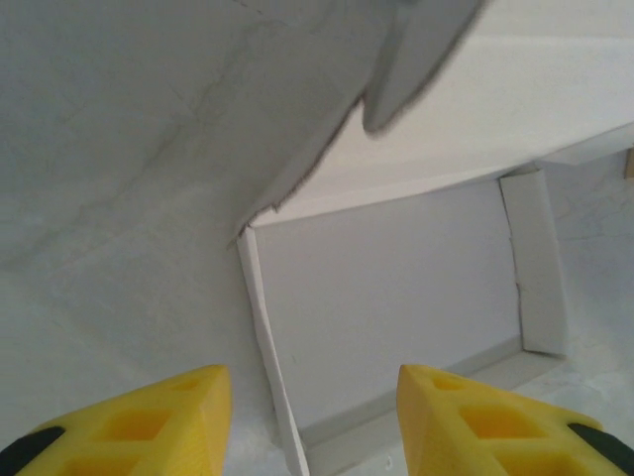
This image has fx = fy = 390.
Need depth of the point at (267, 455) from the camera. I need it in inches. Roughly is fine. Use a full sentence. The point at (267, 455) appears at a camera distance of 8 inches.
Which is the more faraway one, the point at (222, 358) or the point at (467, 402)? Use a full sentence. Of the point at (222, 358) and the point at (467, 402), the one with the larger depth is the point at (222, 358).
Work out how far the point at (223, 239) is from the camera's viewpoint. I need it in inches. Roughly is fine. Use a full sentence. The range from the camera to the point at (223, 239) is 8 inches.
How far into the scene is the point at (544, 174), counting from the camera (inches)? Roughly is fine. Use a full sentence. From the viewpoint of this photo, the point at (544, 174) is 11 inches away.
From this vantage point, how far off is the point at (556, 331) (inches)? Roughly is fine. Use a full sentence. The range from the camera to the point at (556, 331) is 11 inches.
